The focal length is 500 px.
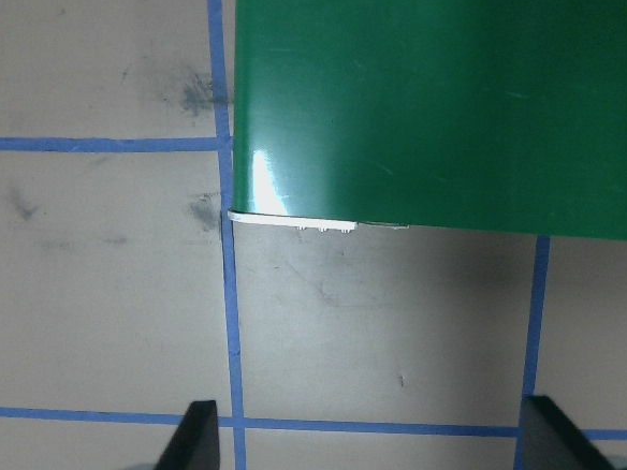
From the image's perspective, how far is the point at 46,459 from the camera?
18.12 inches

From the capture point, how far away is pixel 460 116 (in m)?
0.286

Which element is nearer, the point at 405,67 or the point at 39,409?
the point at 405,67

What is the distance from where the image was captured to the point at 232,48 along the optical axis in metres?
0.358

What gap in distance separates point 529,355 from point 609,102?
208 millimetres

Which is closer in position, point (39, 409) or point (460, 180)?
point (460, 180)

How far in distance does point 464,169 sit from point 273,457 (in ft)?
0.995

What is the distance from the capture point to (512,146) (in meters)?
0.287

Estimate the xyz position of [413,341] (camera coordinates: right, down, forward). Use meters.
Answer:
(0.081, 0.086, 0.400)

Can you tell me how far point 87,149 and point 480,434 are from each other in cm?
39.2

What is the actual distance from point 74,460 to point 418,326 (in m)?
0.333

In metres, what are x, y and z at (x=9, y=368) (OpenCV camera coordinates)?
(-0.265, 0.117, 0.441)

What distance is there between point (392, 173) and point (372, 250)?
4.00 inches

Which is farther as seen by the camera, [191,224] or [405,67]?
[191,224]

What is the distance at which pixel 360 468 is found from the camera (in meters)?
0.433

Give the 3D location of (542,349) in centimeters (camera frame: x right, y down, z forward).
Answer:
(18.3, 9.1, 39.2)

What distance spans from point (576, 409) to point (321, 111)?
32.1 cm

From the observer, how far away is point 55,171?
0.393 metres

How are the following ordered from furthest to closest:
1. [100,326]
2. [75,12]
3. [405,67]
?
1. [100,326]
2. [75,12]
3. [405,67]

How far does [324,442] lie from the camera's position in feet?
1.412

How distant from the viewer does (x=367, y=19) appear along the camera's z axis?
28.0 centimetres

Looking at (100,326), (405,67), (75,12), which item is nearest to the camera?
(405,67)

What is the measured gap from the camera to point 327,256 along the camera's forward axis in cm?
39.0
